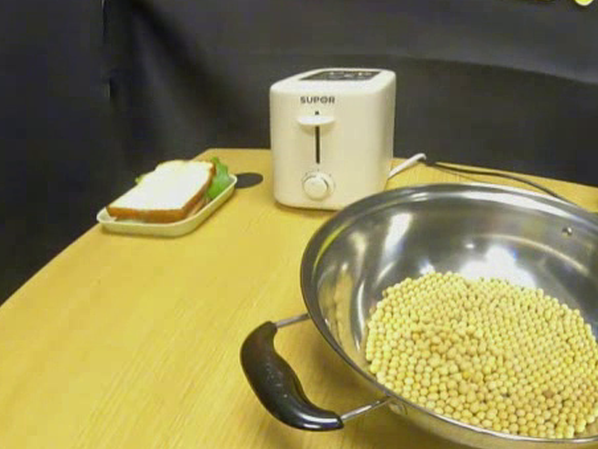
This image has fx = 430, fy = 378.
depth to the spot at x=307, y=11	666 mm.
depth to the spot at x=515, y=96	647 mm.
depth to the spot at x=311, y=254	246 mm.
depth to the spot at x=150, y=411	231 mm.
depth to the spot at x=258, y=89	740 mm.
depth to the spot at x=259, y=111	757 mm.
